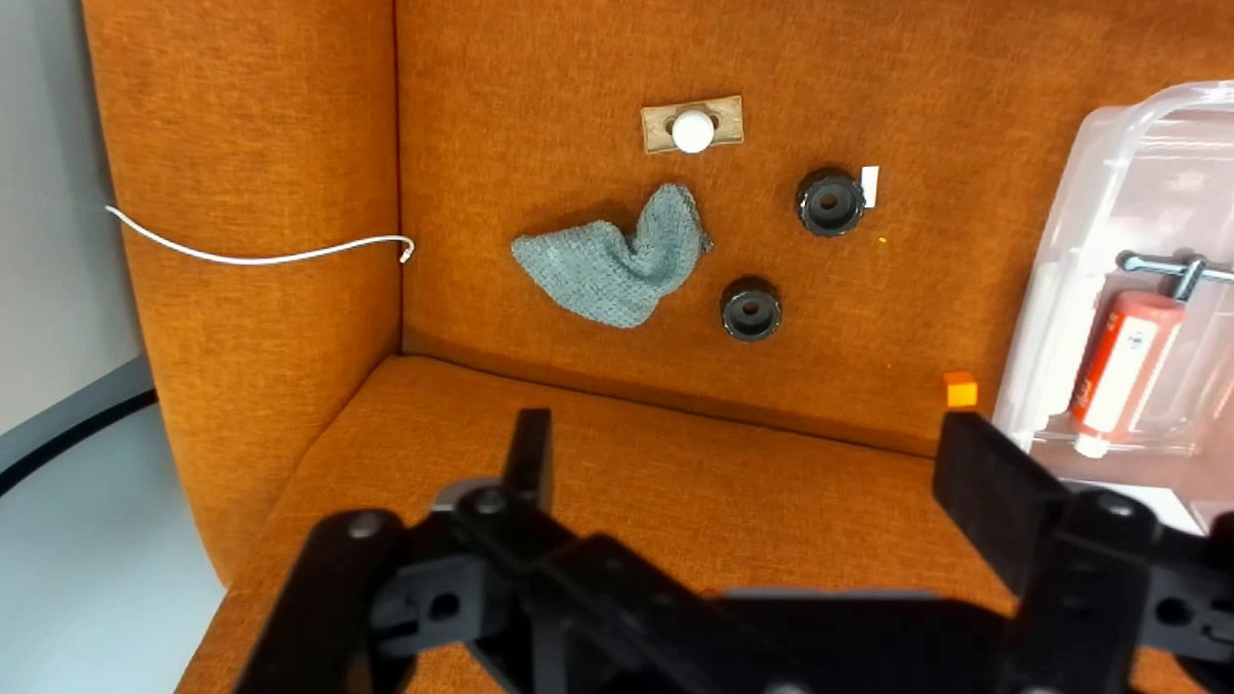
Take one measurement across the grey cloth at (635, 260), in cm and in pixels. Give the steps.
Actual span ≈ 16.5 cm
Opposite edges: (547, 293), (706, 235)
Span in the image = sqrt((706 - 547)^2 + (293 - 235)^2) = 169 px
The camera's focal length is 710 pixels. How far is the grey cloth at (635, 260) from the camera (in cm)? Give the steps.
Distance from the camera = focal length * actual span / span in the image = 710 * 16.5 / 169 = 69.3 cm
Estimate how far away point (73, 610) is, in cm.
78.2
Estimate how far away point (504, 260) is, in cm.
73.3
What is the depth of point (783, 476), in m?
0.711
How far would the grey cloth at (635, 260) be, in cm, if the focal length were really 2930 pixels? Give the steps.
Distance from the camera = focal length * actual span / span in the image = 2930 * 16.5 / 169 = 286.1 cm
